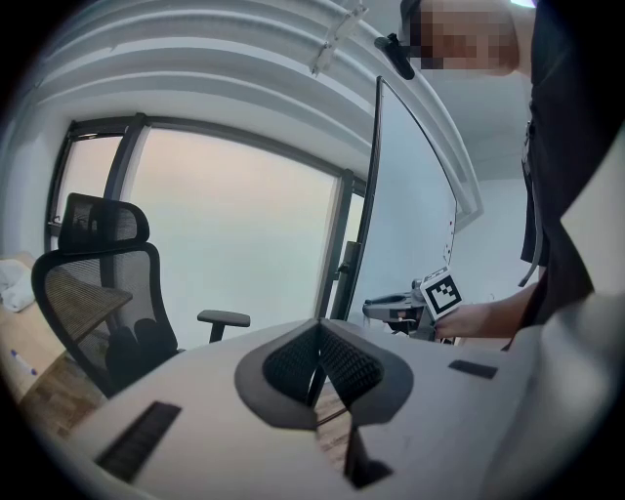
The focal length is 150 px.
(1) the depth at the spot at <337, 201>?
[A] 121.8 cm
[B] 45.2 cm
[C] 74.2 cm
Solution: A
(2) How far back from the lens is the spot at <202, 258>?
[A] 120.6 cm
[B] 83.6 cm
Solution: B
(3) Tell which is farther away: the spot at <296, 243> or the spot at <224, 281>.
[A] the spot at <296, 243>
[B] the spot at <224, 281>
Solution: A
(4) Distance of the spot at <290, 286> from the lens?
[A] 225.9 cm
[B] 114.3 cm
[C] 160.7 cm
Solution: B
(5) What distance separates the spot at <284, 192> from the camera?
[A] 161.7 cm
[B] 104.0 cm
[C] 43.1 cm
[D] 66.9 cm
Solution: B
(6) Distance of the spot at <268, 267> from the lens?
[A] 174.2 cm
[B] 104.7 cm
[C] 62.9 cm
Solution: B
